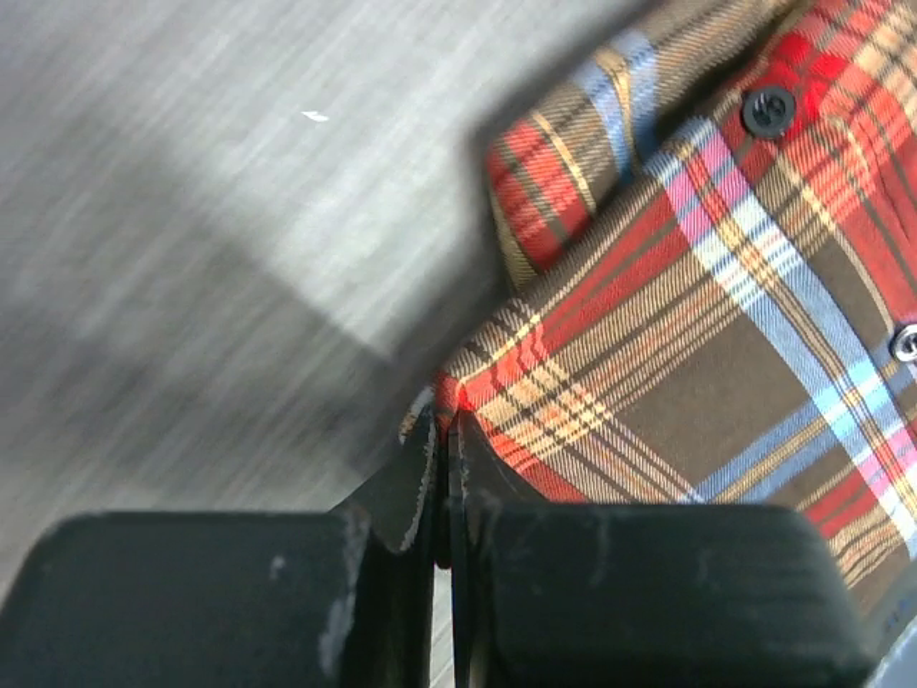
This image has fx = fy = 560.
Estimate the dark button near (768, 108)'s real width, not how big it looks in the image.
=> About 1.3 centimeters.
Measure how far the plaid cloth near (695, 354) and the dark button near (768, 108) are from each other.
=> ~6.3 centimeters
From where this photo was taken, how far away is the plaid cloth?
=> Approximately 15.1 centimeters.
